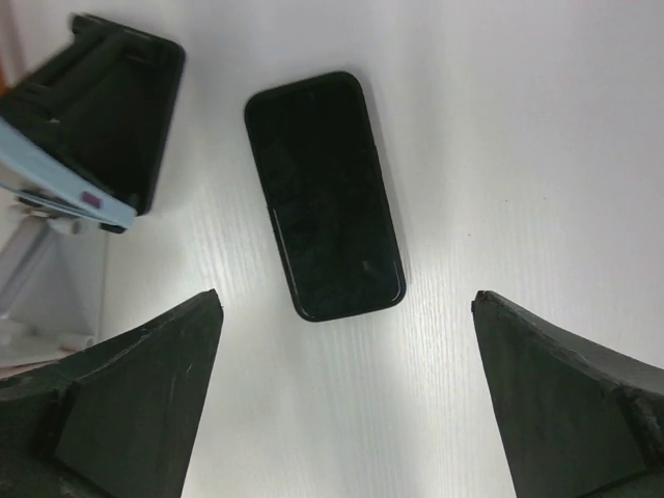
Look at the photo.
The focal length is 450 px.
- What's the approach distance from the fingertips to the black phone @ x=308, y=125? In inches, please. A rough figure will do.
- The black phone @ x=308, y=125: 6 in.
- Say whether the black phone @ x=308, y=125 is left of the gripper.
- Yes.
